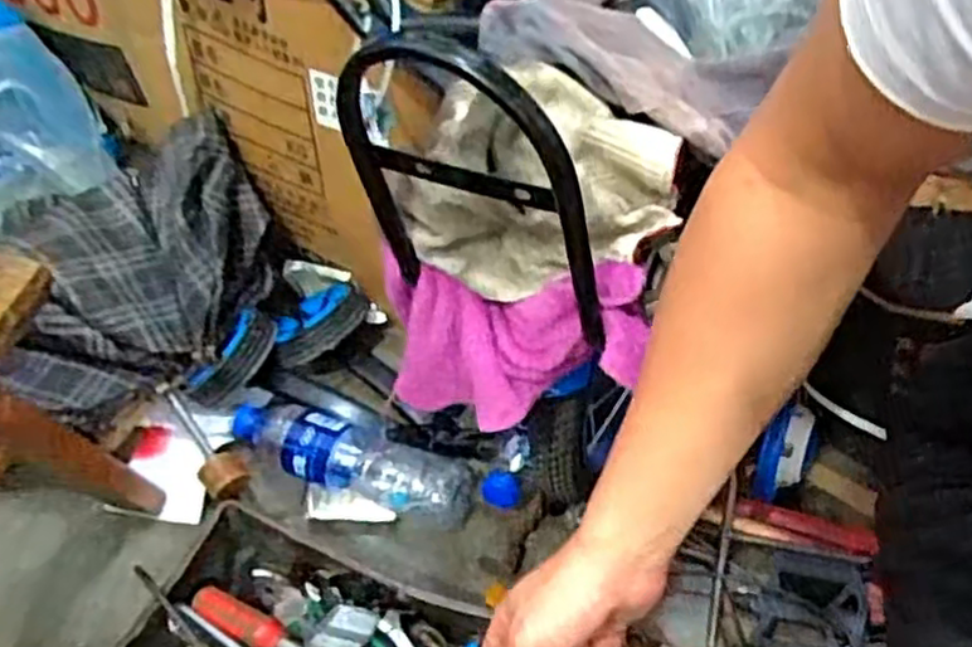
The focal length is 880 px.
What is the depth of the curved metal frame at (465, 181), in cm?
46.2
